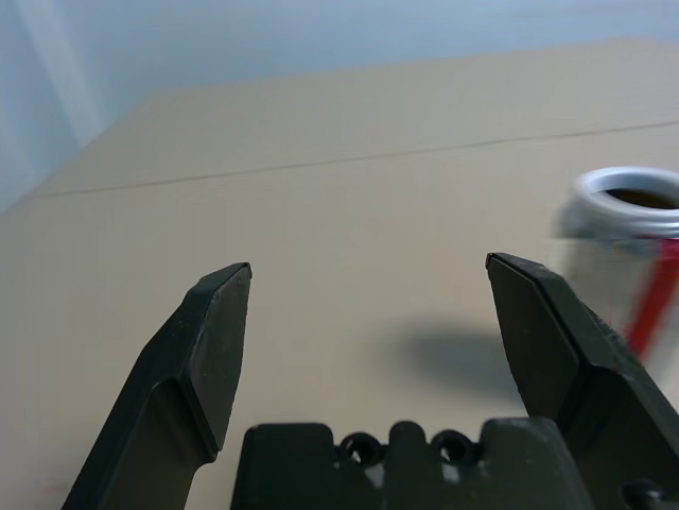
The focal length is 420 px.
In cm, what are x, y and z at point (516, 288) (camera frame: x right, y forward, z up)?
(4.4, 10.7, -0.9)

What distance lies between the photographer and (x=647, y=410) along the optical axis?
6.6 cm

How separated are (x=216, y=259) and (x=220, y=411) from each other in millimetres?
268

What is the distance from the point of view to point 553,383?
85mm

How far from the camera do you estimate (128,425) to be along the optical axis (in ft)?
0.221

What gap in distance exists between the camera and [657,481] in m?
0.064

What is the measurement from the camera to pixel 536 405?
0.298 ft

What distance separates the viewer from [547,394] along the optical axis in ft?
0.283

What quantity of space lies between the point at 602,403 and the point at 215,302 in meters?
0.081

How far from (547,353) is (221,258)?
29.5 centimetres

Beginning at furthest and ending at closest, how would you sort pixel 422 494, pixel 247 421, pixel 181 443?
1. pixel 247 421
2. pixel 181 443
3. pixel 422 494

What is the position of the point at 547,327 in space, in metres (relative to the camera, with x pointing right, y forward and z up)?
(0.044, 0.089, -0.016)

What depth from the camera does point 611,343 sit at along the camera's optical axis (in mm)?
79

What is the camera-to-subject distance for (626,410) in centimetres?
7.1

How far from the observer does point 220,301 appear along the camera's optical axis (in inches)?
3.86

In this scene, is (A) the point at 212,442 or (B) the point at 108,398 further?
(B) the point at 108,398

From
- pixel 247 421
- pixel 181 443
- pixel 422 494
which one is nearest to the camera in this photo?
pixel 422 494

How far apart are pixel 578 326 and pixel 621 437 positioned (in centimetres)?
2.1

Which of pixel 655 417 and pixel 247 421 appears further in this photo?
pixel 247 421

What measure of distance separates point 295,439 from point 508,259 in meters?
0.080

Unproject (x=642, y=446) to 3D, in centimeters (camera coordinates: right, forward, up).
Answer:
(4.8, 6.7, -3.1)

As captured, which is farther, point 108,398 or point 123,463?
point 108,398
